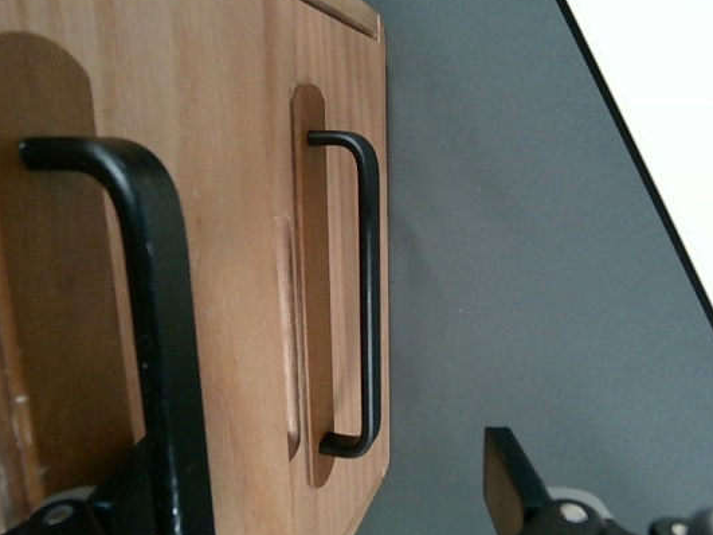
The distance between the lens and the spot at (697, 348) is 12.8 in.
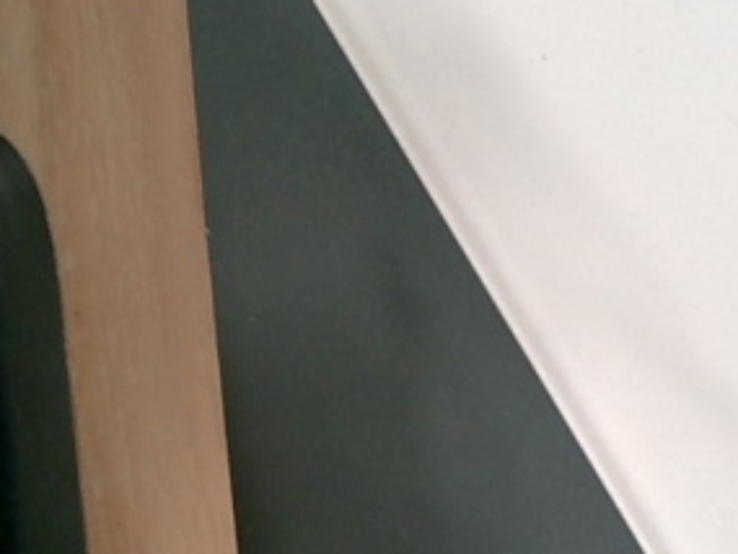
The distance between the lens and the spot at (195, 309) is 9.0 in.
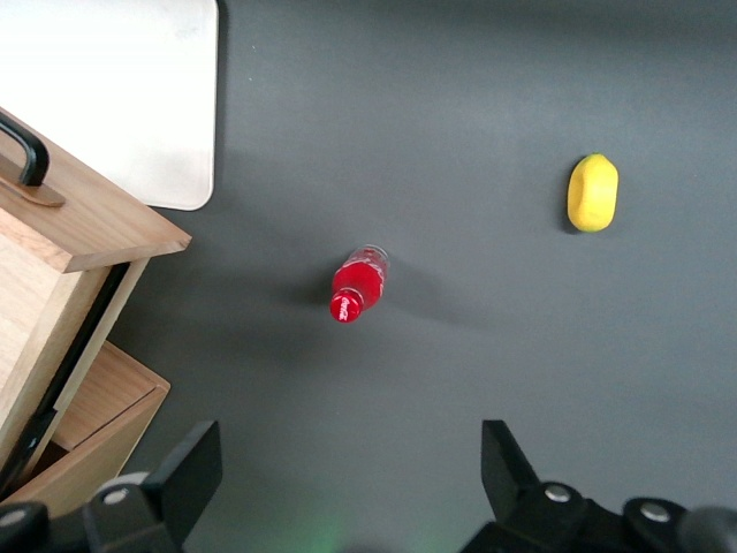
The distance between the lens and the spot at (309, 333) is 23.9 in.
